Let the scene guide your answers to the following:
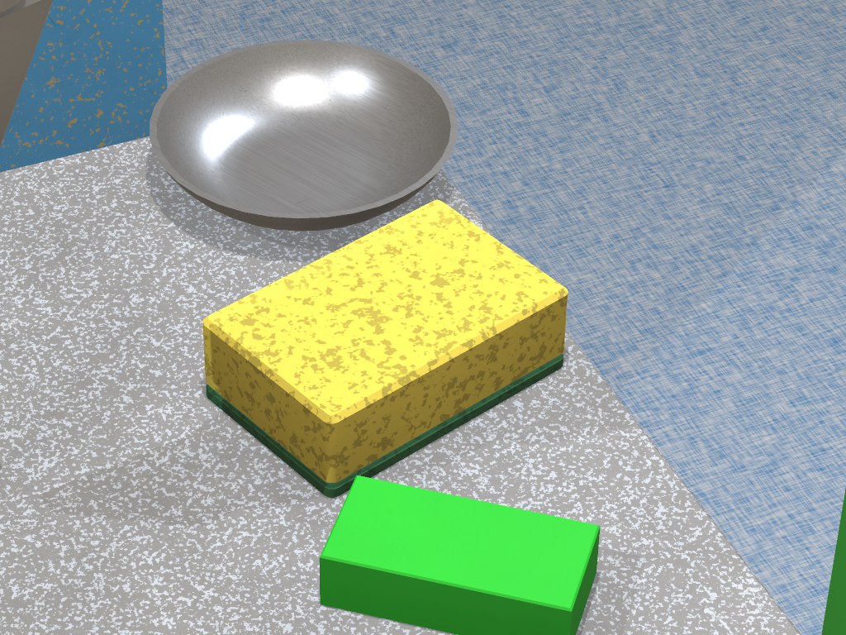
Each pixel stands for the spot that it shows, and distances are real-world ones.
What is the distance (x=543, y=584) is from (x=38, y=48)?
66.4cm

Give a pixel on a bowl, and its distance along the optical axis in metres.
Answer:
[303,133], 1.066 metres

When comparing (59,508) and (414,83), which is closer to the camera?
(59,508)

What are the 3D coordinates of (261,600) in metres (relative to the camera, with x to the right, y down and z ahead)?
(-0.054, 0.095, 0.863)

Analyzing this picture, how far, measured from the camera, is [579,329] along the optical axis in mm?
2327

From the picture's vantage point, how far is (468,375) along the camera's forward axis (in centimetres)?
91.9

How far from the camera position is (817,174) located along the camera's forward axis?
2.516 metres

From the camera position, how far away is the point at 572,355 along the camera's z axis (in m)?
0.964

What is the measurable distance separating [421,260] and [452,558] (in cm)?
14.2

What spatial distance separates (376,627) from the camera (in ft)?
2.803

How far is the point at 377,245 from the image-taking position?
0.953m

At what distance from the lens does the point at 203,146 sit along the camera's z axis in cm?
104.9

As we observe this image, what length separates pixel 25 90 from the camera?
1419 millimetres

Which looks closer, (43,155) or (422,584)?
(422,584)

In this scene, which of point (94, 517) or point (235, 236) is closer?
point (94, 517)

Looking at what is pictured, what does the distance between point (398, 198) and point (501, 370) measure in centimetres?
9.8

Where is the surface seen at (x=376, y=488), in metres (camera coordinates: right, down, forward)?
(-0.016, 0.058, 0.872)

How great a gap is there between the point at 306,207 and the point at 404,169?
45 mm

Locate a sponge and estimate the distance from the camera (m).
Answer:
(384, 346), 0.908 m
